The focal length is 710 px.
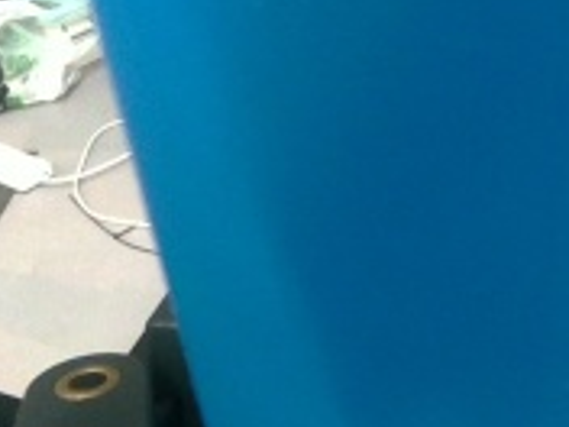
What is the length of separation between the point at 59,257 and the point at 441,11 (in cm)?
189.9

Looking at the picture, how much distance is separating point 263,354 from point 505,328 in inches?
0.77

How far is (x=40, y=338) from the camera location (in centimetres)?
160.2

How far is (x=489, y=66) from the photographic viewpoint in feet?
0.136

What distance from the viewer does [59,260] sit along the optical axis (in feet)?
6.049

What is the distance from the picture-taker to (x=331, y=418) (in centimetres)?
5.9

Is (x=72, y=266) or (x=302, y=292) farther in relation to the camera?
(x=72, y=266)

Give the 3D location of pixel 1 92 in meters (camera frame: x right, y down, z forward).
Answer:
(-1.077, -0.472, 2.942)

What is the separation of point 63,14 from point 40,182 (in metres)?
1.136

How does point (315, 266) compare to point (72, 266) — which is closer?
point (315, 266)

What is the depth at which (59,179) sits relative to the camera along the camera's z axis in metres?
2.206

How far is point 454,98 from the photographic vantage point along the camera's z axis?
43 mm

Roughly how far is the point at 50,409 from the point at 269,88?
4.8cm

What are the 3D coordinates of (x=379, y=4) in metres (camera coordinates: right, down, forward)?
(0.006, -0.012, 0.041)

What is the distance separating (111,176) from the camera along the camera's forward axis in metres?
2.166

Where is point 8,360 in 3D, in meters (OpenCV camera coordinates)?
(-0.561, 0.305, 1.566)

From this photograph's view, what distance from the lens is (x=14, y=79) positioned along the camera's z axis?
9.925 ft

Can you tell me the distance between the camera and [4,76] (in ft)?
9.865

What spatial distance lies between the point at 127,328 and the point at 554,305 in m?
1.577
